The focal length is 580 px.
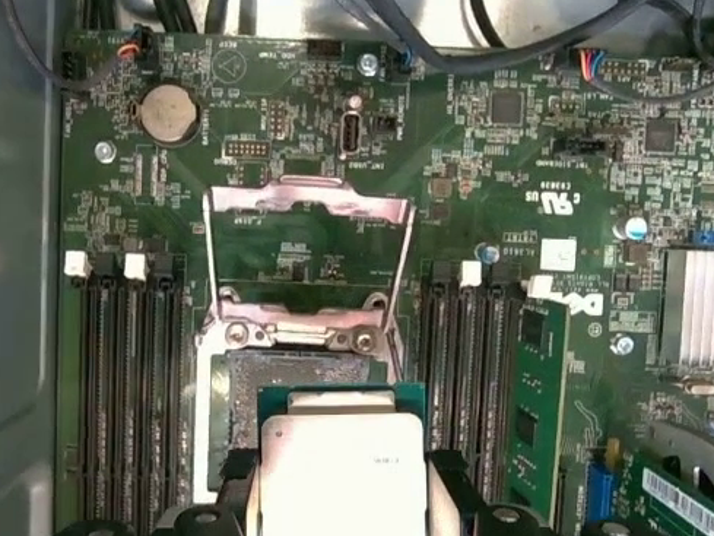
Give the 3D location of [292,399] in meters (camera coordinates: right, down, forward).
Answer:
(-0.018, 0.035, 0.157)

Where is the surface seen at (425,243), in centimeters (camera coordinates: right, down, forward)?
(2.5, -0.9, 21.6)

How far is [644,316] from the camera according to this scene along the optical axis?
225mm

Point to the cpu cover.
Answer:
[313, 193]

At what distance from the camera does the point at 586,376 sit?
0.226 metres

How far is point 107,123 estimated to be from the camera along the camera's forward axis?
203 mm

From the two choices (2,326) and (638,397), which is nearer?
(2,326)

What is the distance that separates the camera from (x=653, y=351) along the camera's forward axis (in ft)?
0.744

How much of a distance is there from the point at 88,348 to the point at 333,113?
12.5 centimetres

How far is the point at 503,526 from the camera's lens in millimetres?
108

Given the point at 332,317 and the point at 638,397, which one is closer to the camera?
the point at 332,317

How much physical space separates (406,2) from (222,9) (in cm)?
7.1

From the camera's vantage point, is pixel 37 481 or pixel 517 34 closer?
pixel 37 481

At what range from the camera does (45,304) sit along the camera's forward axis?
20.0cm

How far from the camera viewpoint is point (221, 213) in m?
0.209

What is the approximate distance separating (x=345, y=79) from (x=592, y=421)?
6.21 inches

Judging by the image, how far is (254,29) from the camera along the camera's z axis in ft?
0.716

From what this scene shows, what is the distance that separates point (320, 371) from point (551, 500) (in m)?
0.086
